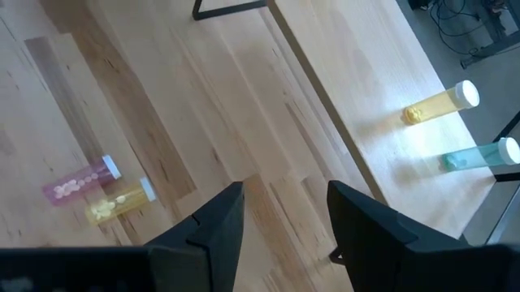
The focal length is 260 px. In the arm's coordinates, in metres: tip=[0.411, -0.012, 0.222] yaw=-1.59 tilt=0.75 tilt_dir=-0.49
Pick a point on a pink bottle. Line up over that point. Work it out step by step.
Pink bottle: at (100, 173)
Where the gripper would land: (198, 213)
Error right in the picture ≈ -0.107 m
Error up in the picture ≈ 0.037 m
Picture right, in the arm's axes = (cos(yaw), sin(yaw)) = (cos(-1.59), sin(-1.59)) = (-0.019, -1.000)
Picture up, in the arm's axes = (-sin(yaw), cos(yaw)) = (1.000, -0.019)
Move = error right · picture right + error up · picture up = -0.107 · (-0.019, -1.000) + 0.037 · (1.000, -0.019) = (0.039, 0.106) m
New position = tip + move = (0.411, -0.012) + (0.039, 0.106) = (0.450, 0.094) m
Distance to move = √(0.039² + 0.106²) = 0.113 m
Lined up to begin with (within 0.02 m)? 0.113 ≥ 0.02, so no
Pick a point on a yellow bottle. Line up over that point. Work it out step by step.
Yellow bottle: at (459, 98)
Where the gripper would land: (198, 213)
Error right in the picture ≈ 0.200 m
Error up in the picture ≈ 0.102 m
Picture right, in the arm's axes = (cos(yaw), sin(yaw)) = (cos(-1.59), sin(-1.59)) = (-0.019, -1.000)
Picture up, in the arm's axes = (-sin(yaw), cos(yaw)) = (1.000, -0.019)
Move = error right · picture right + error up · picture up = 0.200 · (-0.019, -1.000) + 0.102 · (1.000, -0.019) = (0.098, -0.202) m
New position = tip + move = (0.411, -0.012) + (0.098, -0.202) = (0.509, -0.214) m
Distance to move = √(0.098² + (-0.202)²) = 0.225 m
Lined up to begin with (within 0.02 m)? 0.225 ≥ 0.02, so no
